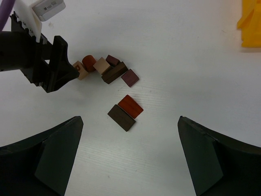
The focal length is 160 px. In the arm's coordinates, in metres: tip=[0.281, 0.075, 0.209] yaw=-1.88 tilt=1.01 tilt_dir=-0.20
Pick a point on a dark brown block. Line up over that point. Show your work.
Dark brown block: pixel (120, 117)
Where the gripper would land: (147, 120)
Error right in the image ≈ -0.058 m
Error up in the image ≈ 0.007 m
Image right, in the arm's axes = (cos(yaw), sin(yaw)) = (cos(-1.88), sin(-1.88)) = (-0.304, -0.953)
Image up, in the arm's axes = (-sin(yaw), cos(yaw)) = (0.953, -0.304)
Move = error right * image right + error up * image up = -0.058 * (-0.304, -0.953) + 0.007 * (0.953, -0.304) = (0.024, 0.053) m
Target = tip + move = (0.281, 0.075) + (0.024, 0.053) = (0.305, 0.128) m
Distance to move = sqrt(0.024^2 + 0.053^2) = 0.058 m
Already lined up (within 0.02 m)? 0.058 >= 0.02, so no
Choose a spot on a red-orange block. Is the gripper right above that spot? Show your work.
Red-orange block: pixel (131, 105)
Where the gripper would land: (147, 120)
Error right in the image ≈ -0.033 m
Error up in the image ≈ 0.031 m
Image right, in the arm's axes = (cos(yaw), sin(yaw)) = (cos(-1.88), sin(-1.88)) = (-0.304, -0.953)
Image up, in the arm's axes = (-sin(yaw), cos(yaw)) = (0.953, -0.304)
Move = error right * image right + error up * image up = -0.033 * (-0.304, -0.953) + 0.031 * (0.953, -0.304) = (0.040, 0.022) m
Target = tip + move = (0.281, 0.075) + (0.040, 0.022) = (0.321, 0.097) m
Distance to move = sqrt(0.040^2 + 0.022^2) = 0.046 m
Lined up (within 0.02 m)? 0.046 >= 0.02, so no
